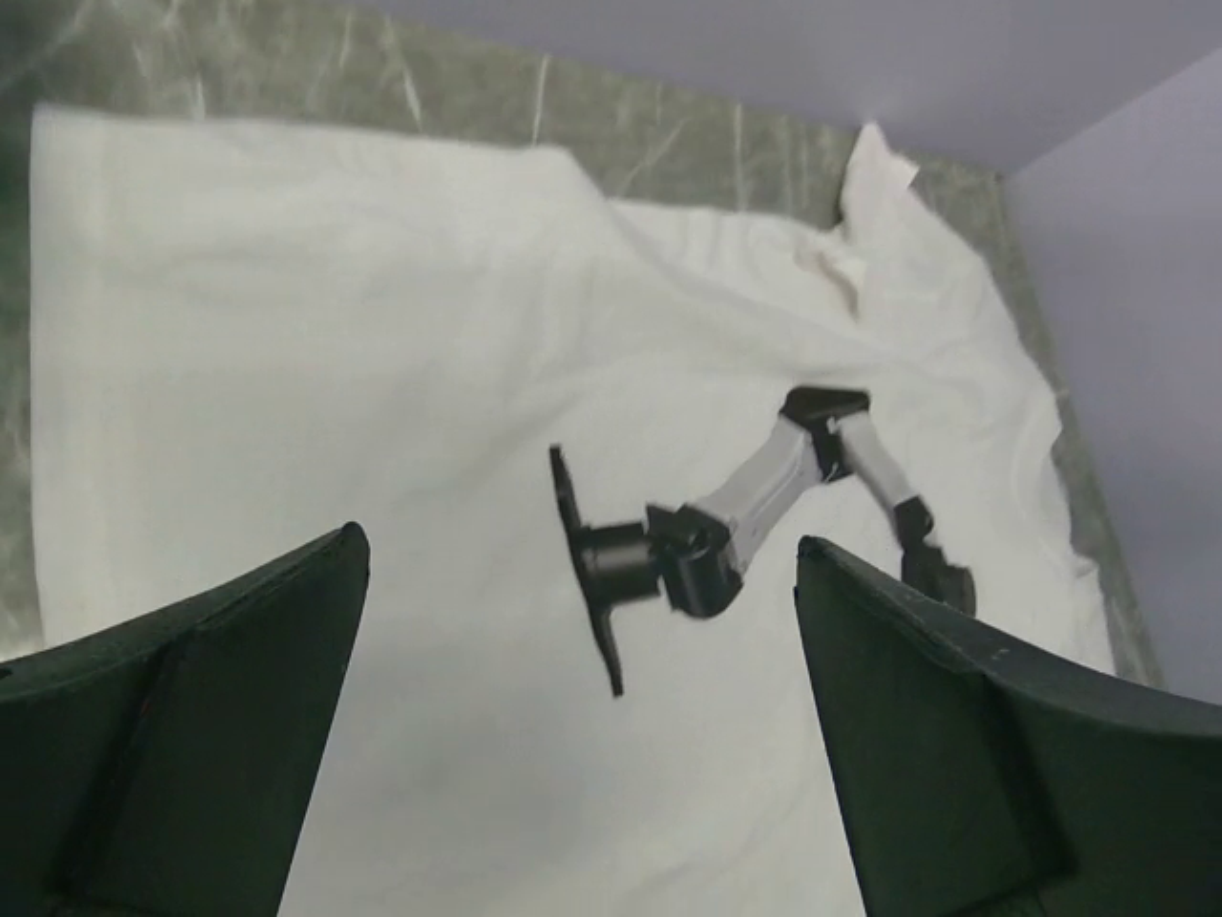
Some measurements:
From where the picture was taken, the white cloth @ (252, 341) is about 29.8 centimeters away.
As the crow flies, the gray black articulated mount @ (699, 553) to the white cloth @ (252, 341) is 23.1 centimeters.
